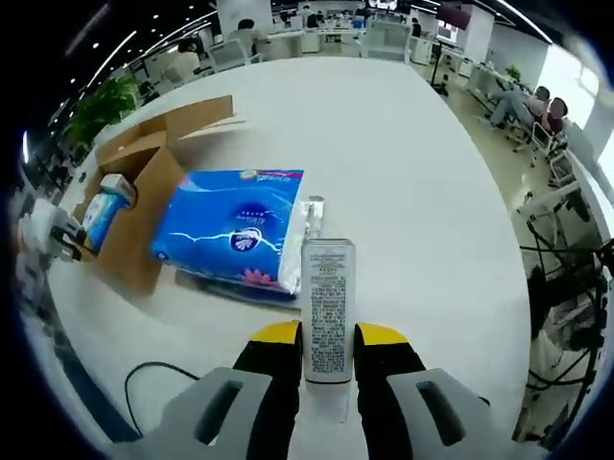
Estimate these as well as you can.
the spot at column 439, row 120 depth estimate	12.7 inches
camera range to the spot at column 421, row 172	9.5 inches
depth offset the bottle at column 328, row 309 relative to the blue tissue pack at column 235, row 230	-1.4 inches
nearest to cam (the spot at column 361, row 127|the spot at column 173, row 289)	The spot at column 173, row 289
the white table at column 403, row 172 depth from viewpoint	9.5 inches
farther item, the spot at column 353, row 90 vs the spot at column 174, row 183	The spot at column 353, row 90
